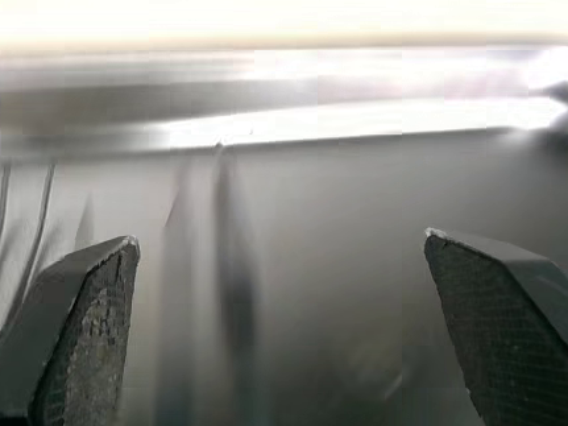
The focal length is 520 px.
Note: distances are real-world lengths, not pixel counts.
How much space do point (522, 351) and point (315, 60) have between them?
0.515 ft

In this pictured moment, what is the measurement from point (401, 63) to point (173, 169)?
10.6cm

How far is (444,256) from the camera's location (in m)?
0.10

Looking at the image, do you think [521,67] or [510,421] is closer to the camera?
[510,421]

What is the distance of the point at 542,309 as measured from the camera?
0.07m

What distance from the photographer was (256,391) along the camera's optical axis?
141mm

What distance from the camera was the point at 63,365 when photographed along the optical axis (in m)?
0.06

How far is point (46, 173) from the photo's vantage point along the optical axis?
0.559 ft

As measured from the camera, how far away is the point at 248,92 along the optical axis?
0.661ft

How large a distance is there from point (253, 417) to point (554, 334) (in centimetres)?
8.7

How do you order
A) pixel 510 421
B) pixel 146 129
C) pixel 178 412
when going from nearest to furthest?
pixel 510 421 → pixel 178 412 → pixel 146 129

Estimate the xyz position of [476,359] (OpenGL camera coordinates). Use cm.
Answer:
(3.2, -2.4, -9.0)

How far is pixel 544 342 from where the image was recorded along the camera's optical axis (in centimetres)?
7.0

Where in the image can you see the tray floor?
[365,315]

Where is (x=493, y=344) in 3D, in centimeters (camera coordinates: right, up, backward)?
(3.2, -2.0, -8.4)

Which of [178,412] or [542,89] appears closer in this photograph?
[178,412]

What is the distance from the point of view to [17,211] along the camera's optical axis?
0.521ft

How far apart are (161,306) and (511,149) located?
0.17 m
